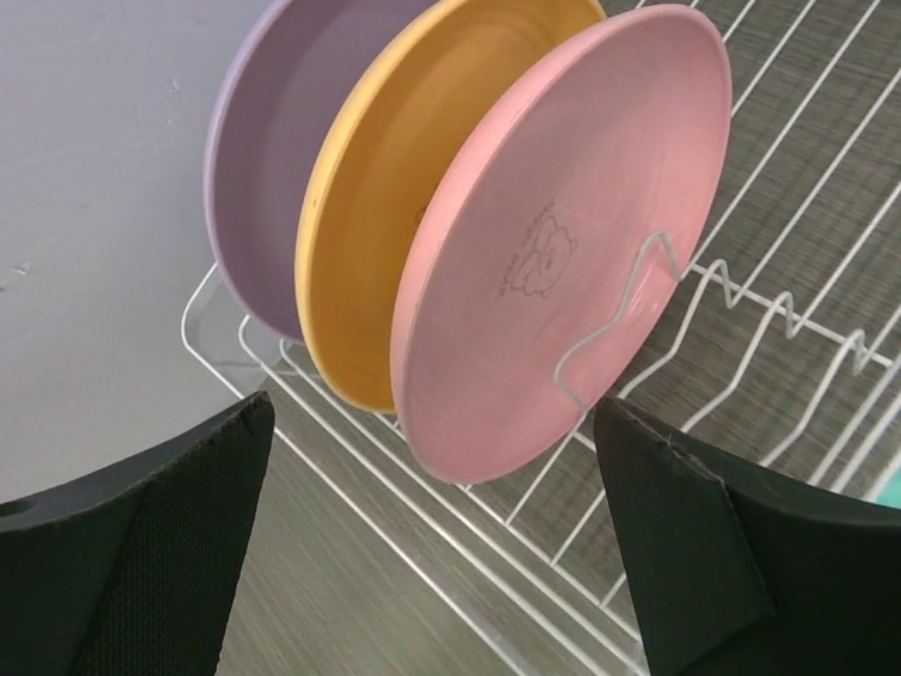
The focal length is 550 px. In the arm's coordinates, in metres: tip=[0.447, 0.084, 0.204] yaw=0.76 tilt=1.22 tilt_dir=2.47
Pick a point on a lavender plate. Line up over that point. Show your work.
Lavender plate: at (268, 141)
Going straight down, the gripper lands at: (539, 458)
Offset right in the picture ≈ -0.074 m
Offset up in the picture ≈ 0.111 m
Picture right, in the arm's axes = (cos(yaw), sin(yaw)) = (cos(0.76), sin(0.76)) = (0.725, 0.689)
Picture up, in the arm's axes = (-sin(yaw), cos(yaw)) = (-0.689, 0.725)
Move = offset right × picture right + offset up × picture up = -0.074 × (0.725, 0.689) + 0.111 × (-0.689, 0.725) = (-0.130, 0.029) m
Goal = tip + move = (0.447, 0.084) + (-0.130, 0.029) = (0.317, 0.113) m
Length of the move = √((-0.130)² + 0.029²) = 0.133 m
Lined up to begin with (within 0.02 m)? 0.133 ≥ 0.02, so no
